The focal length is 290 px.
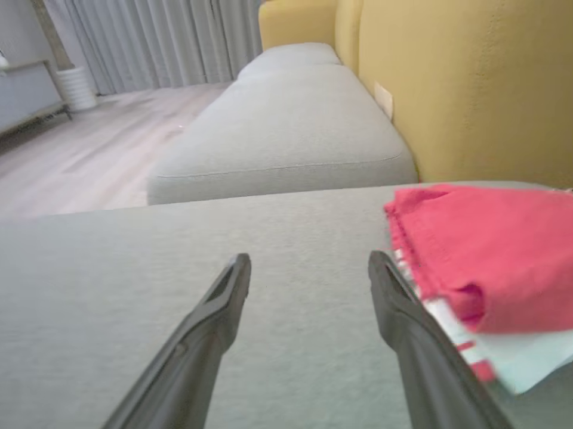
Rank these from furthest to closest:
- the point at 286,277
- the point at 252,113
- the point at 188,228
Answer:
1. the point at 252,113
2. the point at 188,228
3. the point at 286,277

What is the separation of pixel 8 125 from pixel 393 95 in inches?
103.89

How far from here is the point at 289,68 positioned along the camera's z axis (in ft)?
4.655

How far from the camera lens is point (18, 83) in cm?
225.7

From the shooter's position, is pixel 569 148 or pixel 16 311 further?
pixel 569 148

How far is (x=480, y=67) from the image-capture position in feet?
1.341

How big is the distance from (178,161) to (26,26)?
3.384 meters

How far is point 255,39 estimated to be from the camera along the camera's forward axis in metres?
3.369

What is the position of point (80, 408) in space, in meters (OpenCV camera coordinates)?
(-0.129, 0.121, 0.177)

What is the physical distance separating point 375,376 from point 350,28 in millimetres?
1618

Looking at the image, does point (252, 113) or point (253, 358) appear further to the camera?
point (252, 113)

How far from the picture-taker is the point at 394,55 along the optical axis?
2.530 feet

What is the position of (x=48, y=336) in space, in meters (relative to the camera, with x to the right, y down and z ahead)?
(-0.186, 0.095, 0.227)

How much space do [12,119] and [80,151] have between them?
0.744 metres

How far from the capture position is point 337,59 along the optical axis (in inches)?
64.55

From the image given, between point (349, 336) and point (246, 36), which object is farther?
point (246, 36)

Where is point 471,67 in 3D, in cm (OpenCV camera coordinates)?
(26.8, -21.3, 41.9)

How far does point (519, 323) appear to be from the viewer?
13.9 cm

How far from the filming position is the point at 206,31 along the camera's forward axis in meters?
3.330

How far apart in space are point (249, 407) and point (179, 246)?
186 millimetres

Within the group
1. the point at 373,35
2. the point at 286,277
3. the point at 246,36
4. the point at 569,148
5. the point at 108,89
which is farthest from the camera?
the point at 108,89

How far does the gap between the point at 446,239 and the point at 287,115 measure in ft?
1.941

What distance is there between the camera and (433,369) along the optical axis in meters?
0.060
